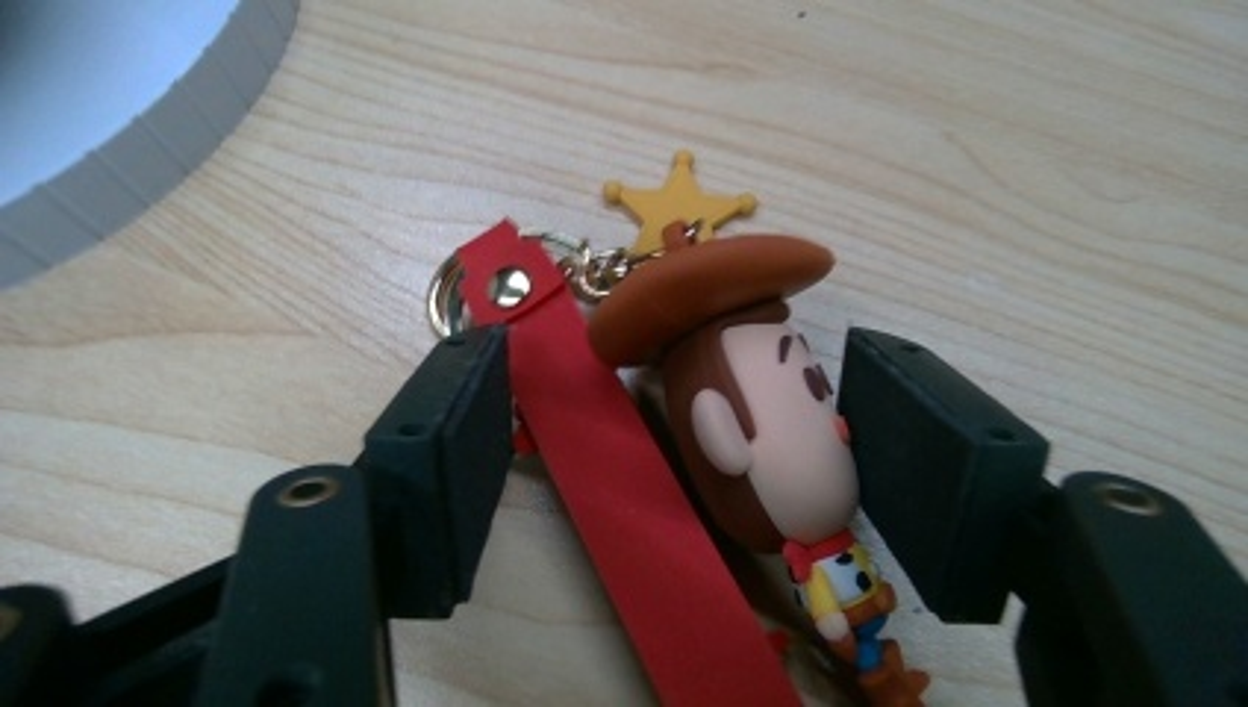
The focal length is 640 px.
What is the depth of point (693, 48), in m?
0.147
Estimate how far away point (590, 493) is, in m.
0.094
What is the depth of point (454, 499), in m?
0.067
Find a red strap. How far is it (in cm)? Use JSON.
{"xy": [690, 625], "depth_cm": 8.5}
